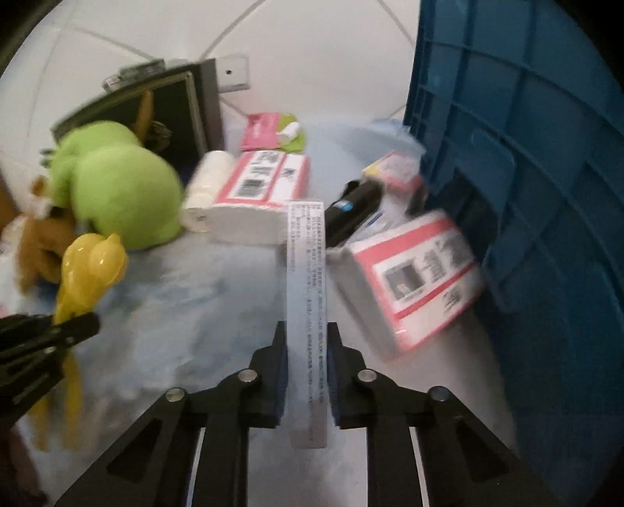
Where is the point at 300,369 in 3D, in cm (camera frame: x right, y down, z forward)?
(-0.3, 4.5, 9.7)

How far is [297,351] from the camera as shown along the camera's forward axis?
0.325ft

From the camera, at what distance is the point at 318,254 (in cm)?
10.9

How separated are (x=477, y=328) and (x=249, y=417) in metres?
0.18

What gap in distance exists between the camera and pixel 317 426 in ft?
0.30

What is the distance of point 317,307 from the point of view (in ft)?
0.34

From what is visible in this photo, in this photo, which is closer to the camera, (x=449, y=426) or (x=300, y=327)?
(x=449, y=426)

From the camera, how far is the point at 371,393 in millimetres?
69

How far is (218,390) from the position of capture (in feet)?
0.22

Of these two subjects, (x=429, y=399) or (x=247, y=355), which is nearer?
(x=429, y=399)

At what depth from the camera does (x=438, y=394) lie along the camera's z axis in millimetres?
63

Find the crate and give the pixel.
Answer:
(527, 175)

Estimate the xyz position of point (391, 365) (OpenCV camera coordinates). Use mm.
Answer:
(57, 67, 144)

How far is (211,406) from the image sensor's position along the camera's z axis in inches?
2.38

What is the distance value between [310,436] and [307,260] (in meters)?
0.08

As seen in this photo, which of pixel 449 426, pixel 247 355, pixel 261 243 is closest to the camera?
pixel 449 426

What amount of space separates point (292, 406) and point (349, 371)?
33 mm

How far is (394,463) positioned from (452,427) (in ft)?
0.07
